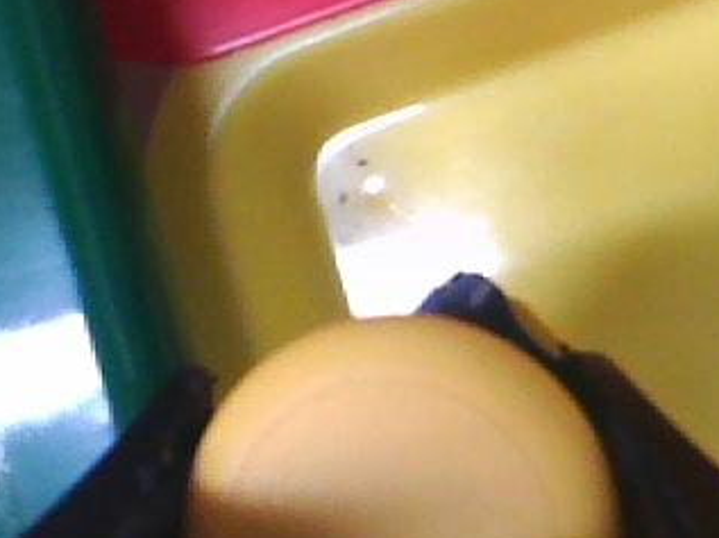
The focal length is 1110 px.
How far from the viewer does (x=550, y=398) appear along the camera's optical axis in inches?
3.61

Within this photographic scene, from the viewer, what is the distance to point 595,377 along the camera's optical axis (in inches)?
4.22

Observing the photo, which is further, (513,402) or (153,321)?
(153,321)

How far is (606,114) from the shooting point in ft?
0.70

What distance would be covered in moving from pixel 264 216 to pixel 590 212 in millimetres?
63

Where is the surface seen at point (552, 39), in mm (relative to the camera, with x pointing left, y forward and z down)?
(-37, 211, -44)

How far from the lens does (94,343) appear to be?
6.45 inches

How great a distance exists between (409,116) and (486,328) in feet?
0.35

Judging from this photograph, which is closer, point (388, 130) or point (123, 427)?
point (123, 427)

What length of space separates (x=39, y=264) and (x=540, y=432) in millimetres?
98

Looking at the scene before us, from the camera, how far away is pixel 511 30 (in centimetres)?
20.6

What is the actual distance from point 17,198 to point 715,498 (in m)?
0.11

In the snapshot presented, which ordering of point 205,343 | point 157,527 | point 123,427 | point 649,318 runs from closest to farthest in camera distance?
point 157,527 < point 123,427 < point 205,343 < point 649,318

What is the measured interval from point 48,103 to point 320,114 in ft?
0.21

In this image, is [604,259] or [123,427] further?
[604,259]

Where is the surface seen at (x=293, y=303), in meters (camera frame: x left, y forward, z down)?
(0.012, 0.209, 0.006)

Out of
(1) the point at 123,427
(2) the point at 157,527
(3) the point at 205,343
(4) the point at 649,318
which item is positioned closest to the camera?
(2) the point at 157,527

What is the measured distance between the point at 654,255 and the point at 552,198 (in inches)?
0.86

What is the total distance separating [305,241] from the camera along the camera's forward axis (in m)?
0.22

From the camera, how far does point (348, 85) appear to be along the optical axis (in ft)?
0.69

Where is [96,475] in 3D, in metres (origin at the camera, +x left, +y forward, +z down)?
(0.021, 0.093, 0.016)

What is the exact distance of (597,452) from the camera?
0.09 m

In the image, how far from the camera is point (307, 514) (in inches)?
3.48
